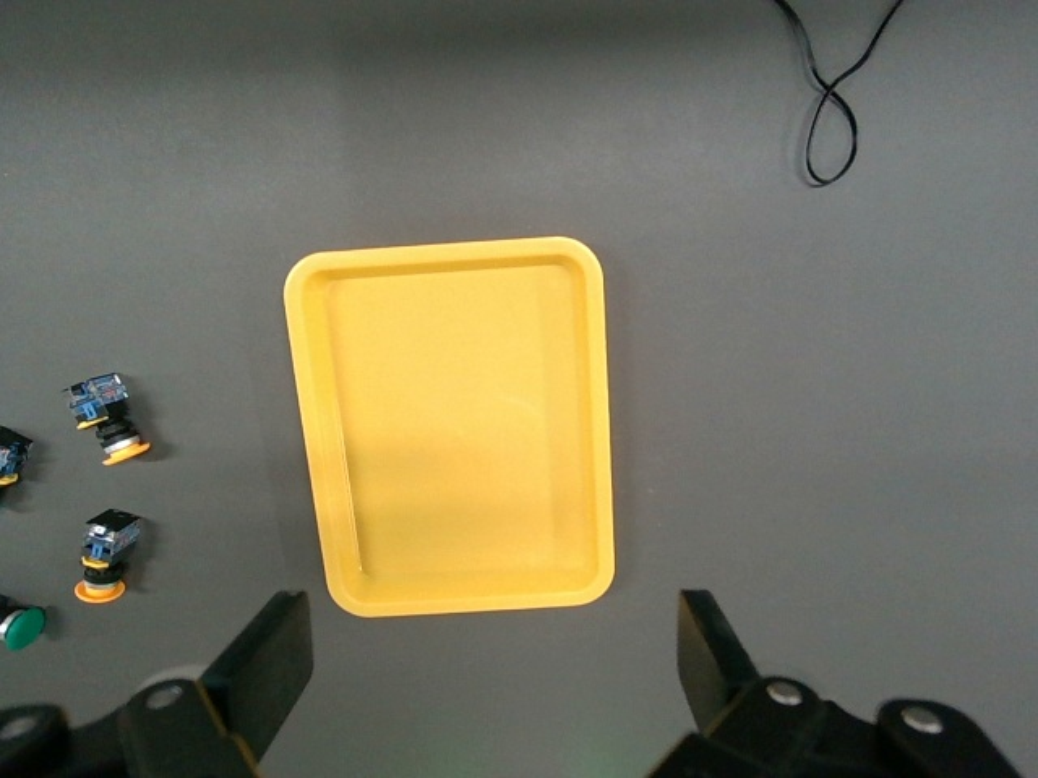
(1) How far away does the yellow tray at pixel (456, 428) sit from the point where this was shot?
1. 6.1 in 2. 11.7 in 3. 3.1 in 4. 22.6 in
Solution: 4.
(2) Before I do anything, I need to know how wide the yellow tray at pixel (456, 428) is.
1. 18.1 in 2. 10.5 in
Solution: 2.
